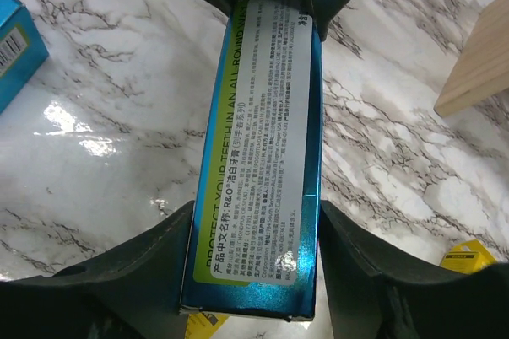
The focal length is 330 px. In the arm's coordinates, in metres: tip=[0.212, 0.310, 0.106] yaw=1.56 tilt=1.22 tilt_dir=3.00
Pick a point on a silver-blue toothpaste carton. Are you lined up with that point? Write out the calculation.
Silver-blue toothpaste carton: at (251, 260)
Going straight down, the gripper lands at: (258, 209)
Error right in the picture ≈ -0.012 m
Error up in the picture ≈ -0.024 m
Picture right, in the arm's axes = (cos(yaw), sin(yaw)) = (cos(1.56), sin(1.56)) = (0.011, 1.000)
Picture up, in the arm's axes = (-sin(yaw), cos(yaw)) = (-1.000, 0.011)
Move = error right · picture right + error up · picture up = -0.012 · (0.011, 1.000) + (-0.024) · (-1.000, 0.011) = (0.024, -0.012) m
Target = tip + move = (0.212, 0.310) + (0.024, -0.012) = (0.236, 0.298) m
Distance to move = √(0.024² + (-0.012)²) = 0.027 m
Lined up (within 0.02 m)? 0.027 ≥ 0.02, so no
